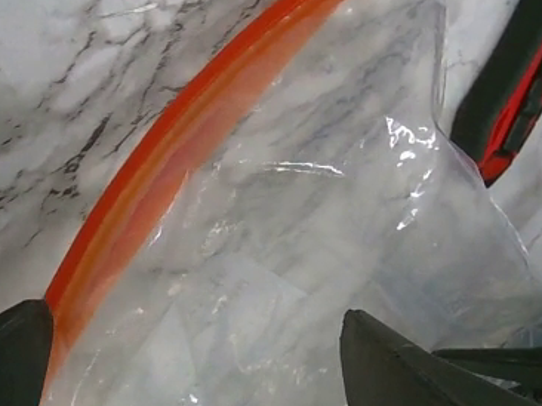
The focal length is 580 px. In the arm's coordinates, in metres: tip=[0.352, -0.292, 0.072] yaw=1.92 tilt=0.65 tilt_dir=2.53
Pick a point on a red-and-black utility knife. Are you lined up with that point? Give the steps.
Red-and-black utility knife: pixel (499, 110)
Spot straight below the gripper: (118, 250)
Offset right in the image ≈ 0.169 m
Offset up in the image ≈ 0.022 m
Image right, in the arm's axes = (cos(yaw), sin(yaw)) = (cos(1.92), sin(1.92)) = (-0.342, 0.940)
Image up, in the arm's axes = (-sin(yaw), cos(yaw)) = (-0.940, -0.342)
Move = offset right · image right + offset up · image up = 0.169 · (-0.342, 0.940) + 0.022 · (-0.940, -0.342) = (-0.078, 0.151) m
Goal = tip + move = (0.352, -0.292) + (-0.078, 0.151) = (0.274, -0.141) m
Length of the move = √((-0.078)² + 0.151²) = 0.170 m
Lined up (within 0.02 m)? 0.170 ≥ 0.02, so no
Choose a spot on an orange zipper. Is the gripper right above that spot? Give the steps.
Orange zipper: pixel (219, 97)
Spot straight below the gripper: (118, 250)
Offset right in the image ≈ 0.039 m
Offset up in the image ≈ 0.042 m
Image right, in the arm's axes = (cos(yaw), sin(yaw)) = (cos(1.92), sin(1.92)) = (-0.342, 0.940)
Image up, in the arm's axes = (-sin(yaw), cos(yaw)) = (-0.940, -0.342)
Move = offset right · image right + offset up · image up = 0.039 · (-0.342, 0.940) + 0.042 · (-0.940, -0.342) = (-0.053, 0.022) m
Goal = tip + move = (0.352, -0.292) + (-0.053, 0.022) = (0.299, -0.270) m
Length of the move = √((-0.053)² + 0.022²) = 0.057 m
Lined up (within 0.02 m)? 0.057 ≥ 0.02, so no
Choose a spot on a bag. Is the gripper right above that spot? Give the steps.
Bag: pixel (295, 193)
Spot straight below the gripper: (118, 250)
Offset right in the image ≈ 0.077 m
Offset up in the image ≈ -0.001 m
Image right, in the arm's axes = (cos(yaw), sin(yaw)) = (cos(1.92), sin(1.92)) = (-0.342, 0.940)
Image up, in the arm's axes = (-sin(yaw), cos(yaw)) = (-0.940, -0.342)
Move = offset right · image right + offset up · image up = 0.077 · (-0.342, 0.940) + (-0.001) · (-0.940, -0.342) = (-0.025, 0.073) m
Goal = tip + move = (0.352, -0.292) + (-0.025, 0.073) = (0.327, -0.219) m
Length of the move = √((-0.025)² + 0.073²) = 0.077 m
Lined up (within 0.02 m)? 0.077 ≥ 0.02, so no
